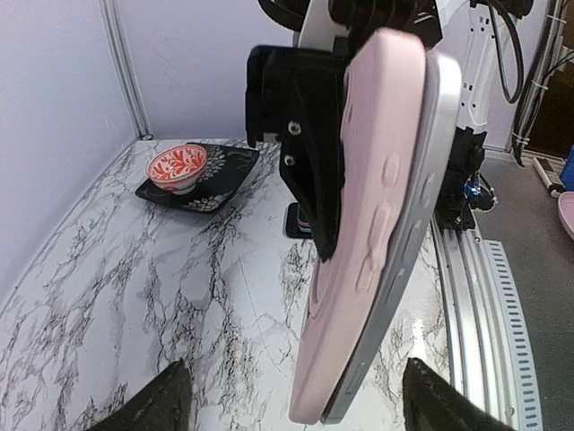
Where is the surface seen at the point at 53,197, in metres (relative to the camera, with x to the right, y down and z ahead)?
(-0.509, -0.050, 0.504)

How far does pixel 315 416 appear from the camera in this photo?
11.8cm

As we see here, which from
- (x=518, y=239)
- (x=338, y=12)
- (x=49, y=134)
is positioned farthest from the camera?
(x=49, y=134)

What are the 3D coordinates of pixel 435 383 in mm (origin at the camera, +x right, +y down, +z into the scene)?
(40, 46, 71)

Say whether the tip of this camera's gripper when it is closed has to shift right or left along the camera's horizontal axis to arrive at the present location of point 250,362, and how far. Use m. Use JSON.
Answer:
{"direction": "left", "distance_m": 0.050}

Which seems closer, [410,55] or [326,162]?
[410,55]

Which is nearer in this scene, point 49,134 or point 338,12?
point 338,12

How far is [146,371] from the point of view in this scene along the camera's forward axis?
0.31 metres

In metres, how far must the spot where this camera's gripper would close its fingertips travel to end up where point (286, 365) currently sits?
0.25

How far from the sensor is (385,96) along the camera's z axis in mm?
70

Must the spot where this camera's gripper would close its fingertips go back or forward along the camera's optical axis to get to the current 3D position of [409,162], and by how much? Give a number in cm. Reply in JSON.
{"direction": "back", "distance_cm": 1.9}

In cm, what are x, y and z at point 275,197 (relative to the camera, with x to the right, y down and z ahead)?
(-2.9, -4.1, 52.5)

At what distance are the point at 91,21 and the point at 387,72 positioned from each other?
798mm

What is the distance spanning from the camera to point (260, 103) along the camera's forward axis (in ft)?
0.48

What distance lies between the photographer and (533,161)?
0.59 meters

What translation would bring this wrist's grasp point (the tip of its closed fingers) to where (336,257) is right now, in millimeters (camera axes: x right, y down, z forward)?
(15, -40, 15)

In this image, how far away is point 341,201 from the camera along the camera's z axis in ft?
0.39

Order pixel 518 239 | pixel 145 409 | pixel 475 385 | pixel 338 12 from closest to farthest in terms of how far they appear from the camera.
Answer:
pixel 145 409, pixel 338 12, pixel 475 385, pixel 518 239

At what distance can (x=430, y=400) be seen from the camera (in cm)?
6.8

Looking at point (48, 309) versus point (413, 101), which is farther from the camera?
point (48, 309)

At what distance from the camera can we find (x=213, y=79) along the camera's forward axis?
668mm

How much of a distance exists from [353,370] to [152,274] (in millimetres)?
391

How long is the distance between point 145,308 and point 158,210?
0.673 ft

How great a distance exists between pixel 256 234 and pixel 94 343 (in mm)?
293

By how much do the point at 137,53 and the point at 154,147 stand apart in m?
0.27

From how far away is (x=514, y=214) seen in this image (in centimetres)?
47.6

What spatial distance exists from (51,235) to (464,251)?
769 mm
